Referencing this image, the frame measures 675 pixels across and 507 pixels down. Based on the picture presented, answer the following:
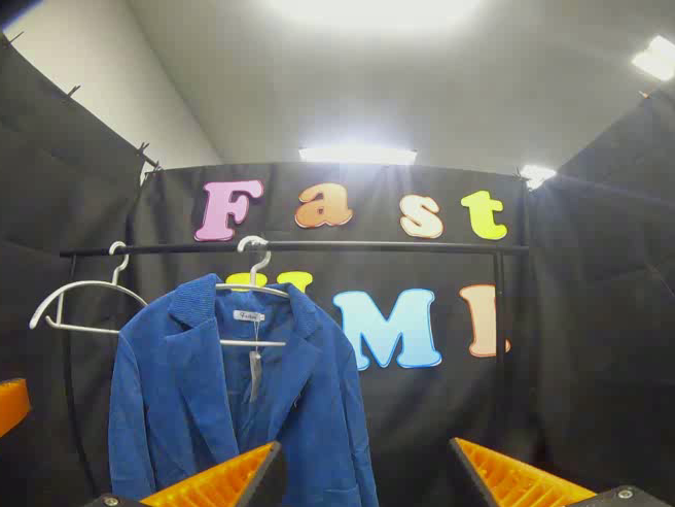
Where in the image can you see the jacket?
(236,411)

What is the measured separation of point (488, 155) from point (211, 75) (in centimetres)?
255.0

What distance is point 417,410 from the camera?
91.6cm

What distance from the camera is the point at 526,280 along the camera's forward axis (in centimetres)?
113.0

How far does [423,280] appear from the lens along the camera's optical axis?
113.1 centimetres

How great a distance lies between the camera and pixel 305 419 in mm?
479

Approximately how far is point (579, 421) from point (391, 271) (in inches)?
34.76

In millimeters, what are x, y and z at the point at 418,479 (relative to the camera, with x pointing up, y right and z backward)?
(-830, 252, -813)

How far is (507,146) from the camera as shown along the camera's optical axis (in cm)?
267.0

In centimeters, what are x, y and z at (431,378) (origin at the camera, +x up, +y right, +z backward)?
(-45.5, 30.3, -96.2)

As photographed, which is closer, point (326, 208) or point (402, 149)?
point (326, 208)

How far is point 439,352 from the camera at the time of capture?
3.287ft

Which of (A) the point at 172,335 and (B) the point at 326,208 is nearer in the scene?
(A) the point at 172,335

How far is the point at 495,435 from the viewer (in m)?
0.865

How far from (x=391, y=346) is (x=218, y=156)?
279.0cm

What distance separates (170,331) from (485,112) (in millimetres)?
2779

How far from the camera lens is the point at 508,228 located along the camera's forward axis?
4.074ft

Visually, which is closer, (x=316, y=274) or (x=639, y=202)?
(x=639, y=202)
